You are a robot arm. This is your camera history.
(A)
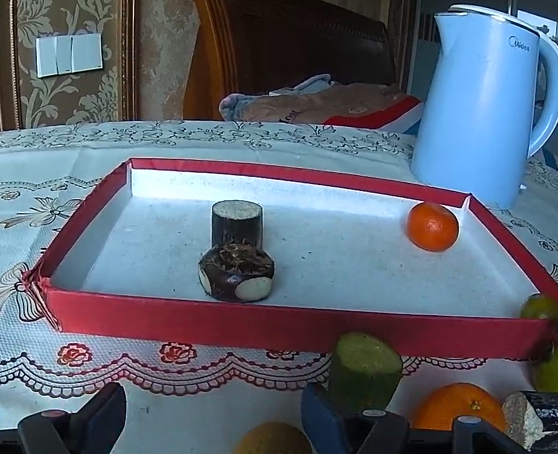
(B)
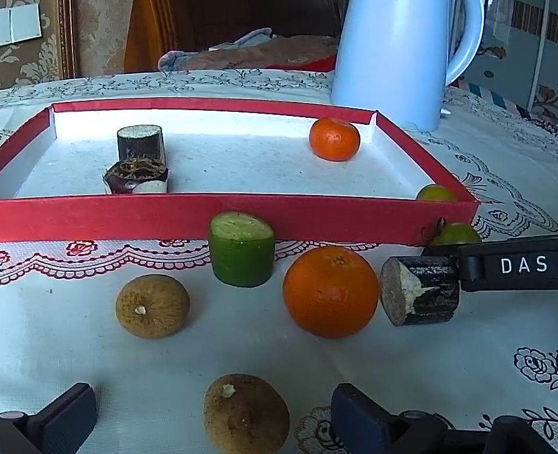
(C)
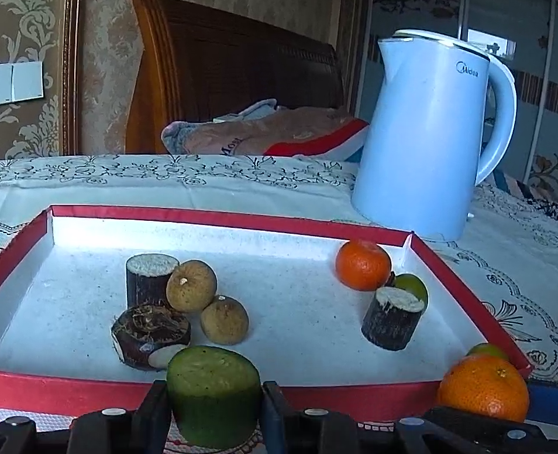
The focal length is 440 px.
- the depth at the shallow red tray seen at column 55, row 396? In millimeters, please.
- around 165 millimeters
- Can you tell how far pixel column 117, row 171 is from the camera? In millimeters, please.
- around 538 millimeters
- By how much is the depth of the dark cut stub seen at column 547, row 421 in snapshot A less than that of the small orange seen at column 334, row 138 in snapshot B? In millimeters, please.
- 208 millimeters
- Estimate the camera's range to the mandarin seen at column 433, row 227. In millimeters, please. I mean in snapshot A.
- around 332 millimeters
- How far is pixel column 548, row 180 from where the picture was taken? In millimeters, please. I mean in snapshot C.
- around 3148 millimeters
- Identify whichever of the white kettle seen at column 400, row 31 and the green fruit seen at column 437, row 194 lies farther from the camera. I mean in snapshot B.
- the white kettle
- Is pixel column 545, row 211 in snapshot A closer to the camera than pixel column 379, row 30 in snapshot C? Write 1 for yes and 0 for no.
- 1
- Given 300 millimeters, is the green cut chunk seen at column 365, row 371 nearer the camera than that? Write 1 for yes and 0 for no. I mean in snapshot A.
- 1
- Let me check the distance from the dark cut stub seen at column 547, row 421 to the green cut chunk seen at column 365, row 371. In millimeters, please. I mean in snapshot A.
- around 91 millimeters
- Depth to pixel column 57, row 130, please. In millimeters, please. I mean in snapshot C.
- around 962 millimeters
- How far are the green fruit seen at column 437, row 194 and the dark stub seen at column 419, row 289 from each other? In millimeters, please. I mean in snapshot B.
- around 111 millimeters
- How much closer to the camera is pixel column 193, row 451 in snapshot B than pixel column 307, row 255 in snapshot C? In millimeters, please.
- 237 millimeters
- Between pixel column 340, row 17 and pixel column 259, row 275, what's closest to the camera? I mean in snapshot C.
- pixel column 259, row 275
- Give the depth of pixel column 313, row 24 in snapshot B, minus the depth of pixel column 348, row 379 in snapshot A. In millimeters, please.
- 2117 millimeters
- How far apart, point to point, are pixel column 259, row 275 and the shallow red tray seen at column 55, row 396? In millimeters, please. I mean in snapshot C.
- around 190 millimeters
